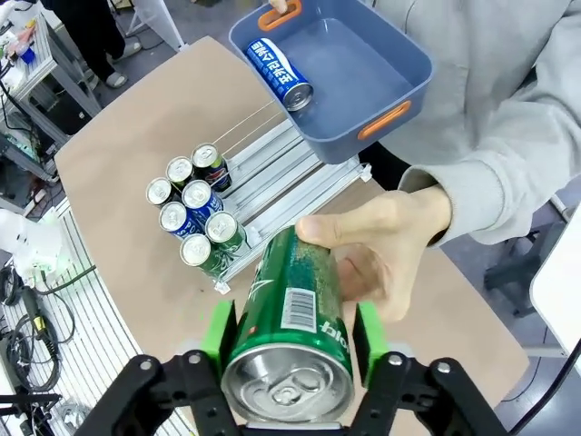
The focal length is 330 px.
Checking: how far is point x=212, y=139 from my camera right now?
It's roughly 72.2 cm from the lens.
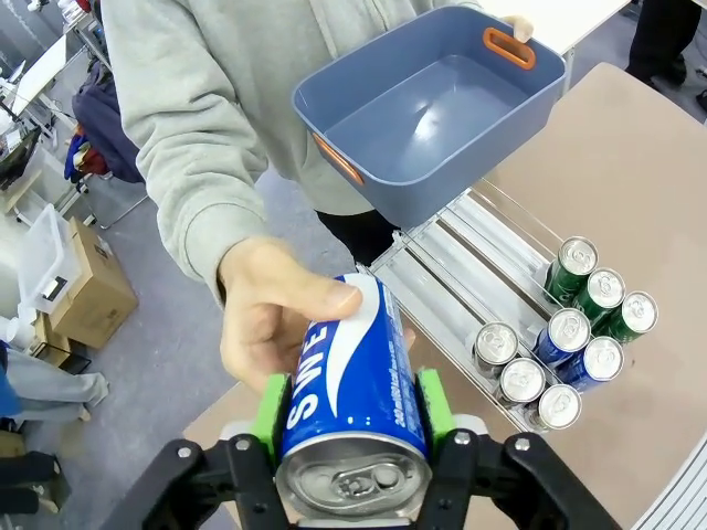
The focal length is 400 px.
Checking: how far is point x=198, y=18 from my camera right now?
It's roughly 35.8 cm from the lens.
